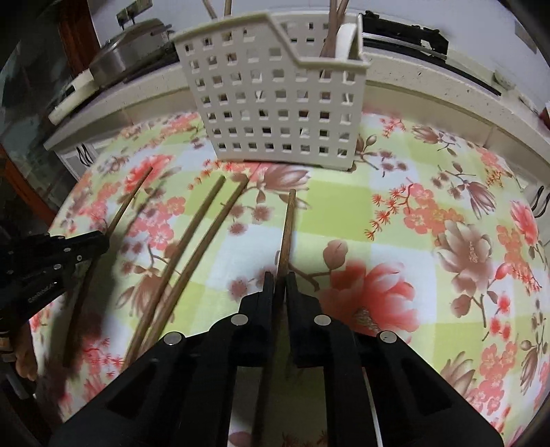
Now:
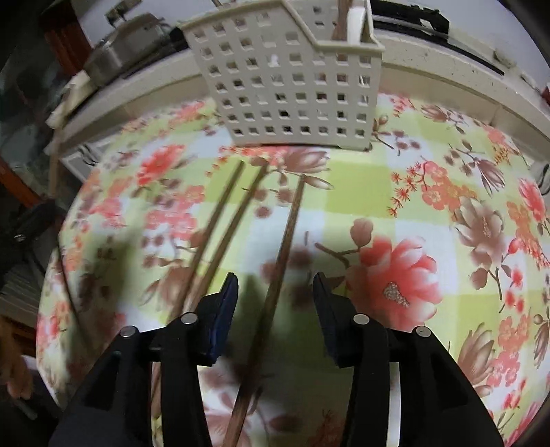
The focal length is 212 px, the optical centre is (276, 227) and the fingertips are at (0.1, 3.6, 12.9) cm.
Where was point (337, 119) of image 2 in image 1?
[319, 138]
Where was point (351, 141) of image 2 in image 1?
[333, 161]
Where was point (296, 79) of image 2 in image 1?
[278, 96]
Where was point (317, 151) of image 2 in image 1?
[298, 169]
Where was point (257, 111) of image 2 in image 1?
[240, 126]
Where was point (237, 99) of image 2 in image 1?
[221, 114]
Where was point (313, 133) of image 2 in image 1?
[295, 152]
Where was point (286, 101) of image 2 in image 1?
[269, 118]
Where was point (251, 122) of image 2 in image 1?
[234, 137]
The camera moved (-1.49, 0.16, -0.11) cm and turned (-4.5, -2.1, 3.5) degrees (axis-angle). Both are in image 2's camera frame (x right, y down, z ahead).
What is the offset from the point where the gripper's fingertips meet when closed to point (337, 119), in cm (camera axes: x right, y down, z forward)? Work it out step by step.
Match in image 1: (319, 138)
Lens distortion: too large to triangulate
Depth ≈ 16.0 cm
Right of the camera ≈ 5.3 cm
Down from the camera ≈ -9.3 cm
From the fingertips = (right, down, depth) − fingertips = (5.3, -9.3, 16.0) − (0.1, 3.6, 12.9) = (5.2, -12.9, 3.1) cm
Between the fingers? no
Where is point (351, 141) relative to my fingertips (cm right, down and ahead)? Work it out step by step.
Match in image 1: (333, 161)
Lens distortion: too large to triangulate
Depth ≈ 17.9 cm
Right of the camera ≈ 7.1 cm
Down from the camera ≈ -8.1 cm
From the fingertips = (right, down, depth) − fingertips = (7.1, -8.1, 17.9) − (0.1, 3.6, 12.9) = (7.0, -11.7, 5.0) cm
Between the fingers? no
